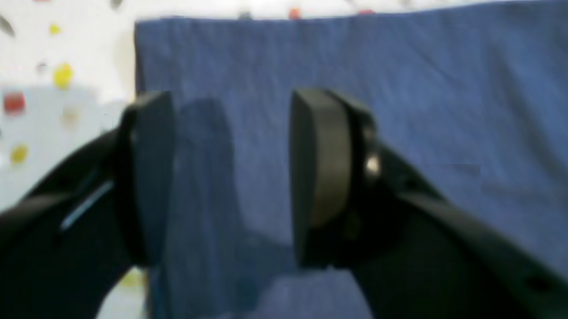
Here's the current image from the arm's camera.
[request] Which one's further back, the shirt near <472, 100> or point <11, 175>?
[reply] the shirt near <472, 100>
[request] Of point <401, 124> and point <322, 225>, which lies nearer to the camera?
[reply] point <322, 225>
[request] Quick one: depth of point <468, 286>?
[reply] 6.7 cm
